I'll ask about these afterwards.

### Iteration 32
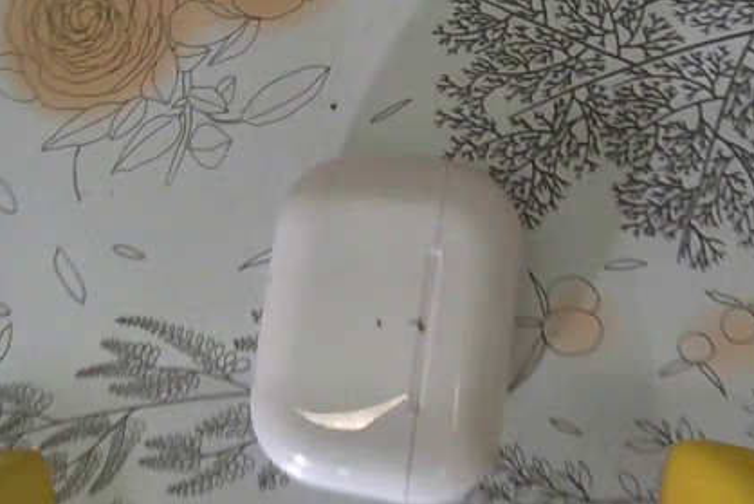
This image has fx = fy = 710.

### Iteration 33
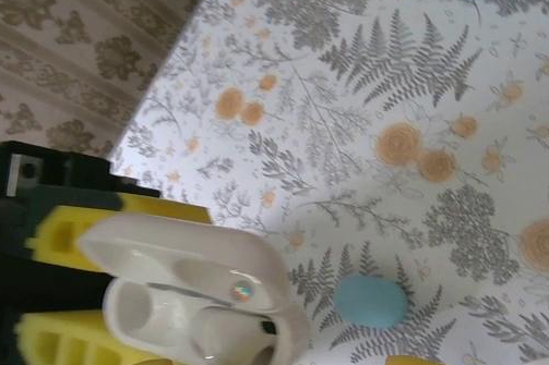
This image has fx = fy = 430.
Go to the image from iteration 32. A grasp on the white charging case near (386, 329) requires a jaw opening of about 44 mm.
